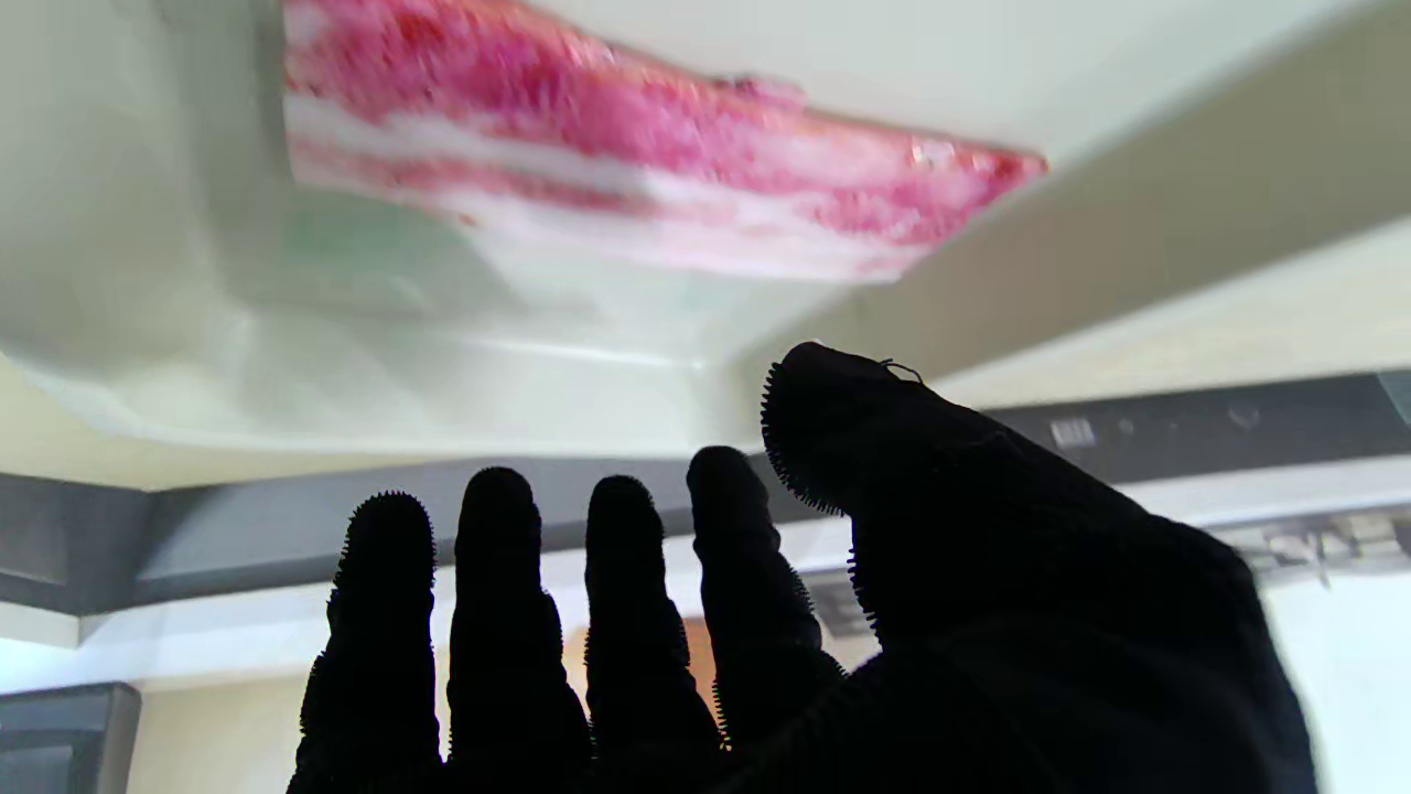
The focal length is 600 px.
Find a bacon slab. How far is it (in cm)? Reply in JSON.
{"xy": [472, 114], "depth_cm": 11.3}
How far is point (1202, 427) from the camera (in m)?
0.420
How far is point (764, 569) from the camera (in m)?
0.110
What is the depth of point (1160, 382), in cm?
39.4
